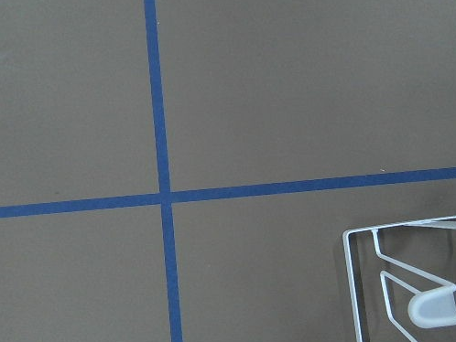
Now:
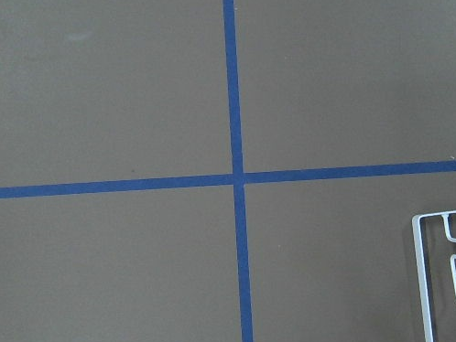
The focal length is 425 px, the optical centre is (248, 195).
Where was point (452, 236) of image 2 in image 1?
[382, 252]
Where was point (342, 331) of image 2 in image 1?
out of view
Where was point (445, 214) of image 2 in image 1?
[375, 229]
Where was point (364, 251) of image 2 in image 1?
[295, 268]
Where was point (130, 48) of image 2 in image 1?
[51, 66]
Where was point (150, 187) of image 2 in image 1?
[75, 209]
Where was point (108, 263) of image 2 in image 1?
[34, 288]
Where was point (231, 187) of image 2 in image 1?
[158, 206]
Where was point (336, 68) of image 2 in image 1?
[263, 82]
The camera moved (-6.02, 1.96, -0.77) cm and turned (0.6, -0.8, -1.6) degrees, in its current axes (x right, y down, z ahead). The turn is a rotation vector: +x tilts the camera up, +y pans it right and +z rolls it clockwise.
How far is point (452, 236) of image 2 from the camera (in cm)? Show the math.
Match in image 1: (382, 252)
Lens distortion: small
With the camera's turn undone = (382, 252) rotated by (-0.6, 0.8, 1.6) degrees = (387, 261)
Shift in x = 387 − 452 = -65 px
Pixels from centre = 387 − 248 = 139 px
Depth = (focal length × move right − pixels from centre × move ahead) / shift = (425 × (-6.02) − 139 × (-0.77)) / (-65) = (-2558.5 − (-107.03)) / (-65) = -2451.47 / (-65) = 37.7 cm
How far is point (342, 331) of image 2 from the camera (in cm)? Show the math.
Match in image 1: out of view, so can't triangulate
Estimated depth ≈ 38.4 cm
